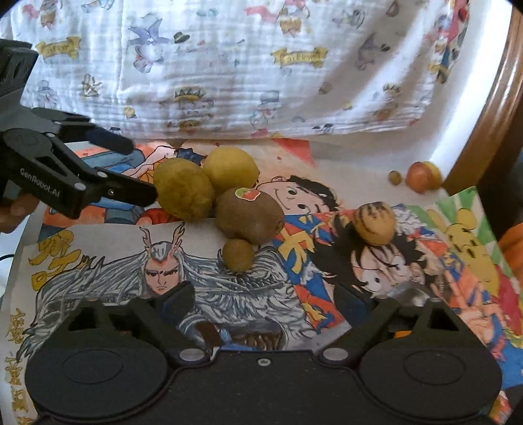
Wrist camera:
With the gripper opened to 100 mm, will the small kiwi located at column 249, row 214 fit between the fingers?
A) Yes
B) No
A)
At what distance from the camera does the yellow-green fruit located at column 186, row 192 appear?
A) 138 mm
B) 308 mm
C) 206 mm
C)
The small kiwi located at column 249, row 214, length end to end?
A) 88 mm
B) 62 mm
B)
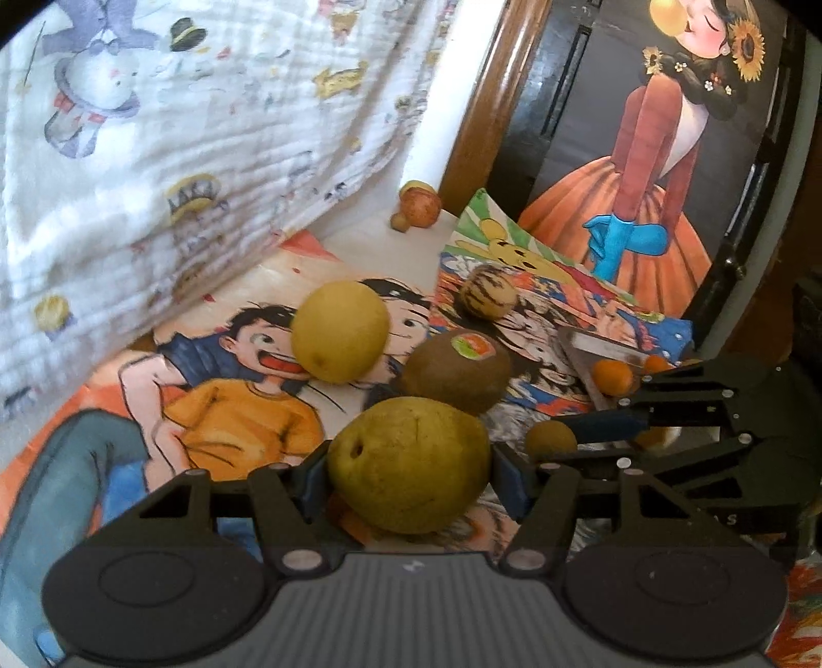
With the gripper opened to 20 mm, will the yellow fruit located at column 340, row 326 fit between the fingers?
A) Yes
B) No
B)
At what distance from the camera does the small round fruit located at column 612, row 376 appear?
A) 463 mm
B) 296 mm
B)
